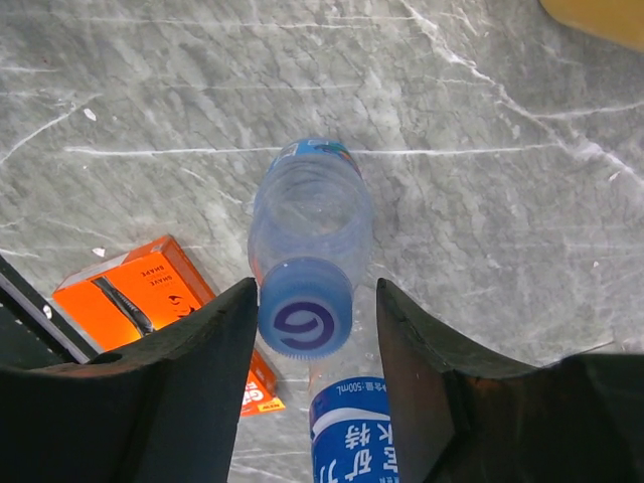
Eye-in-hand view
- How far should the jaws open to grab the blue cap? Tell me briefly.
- To grasp the blue cap, the gripper must open about 3.0 cm.
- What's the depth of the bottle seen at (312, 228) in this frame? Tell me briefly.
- Looking through the camera, the bottle seen at (312, 228) is about 16.4 cm away.
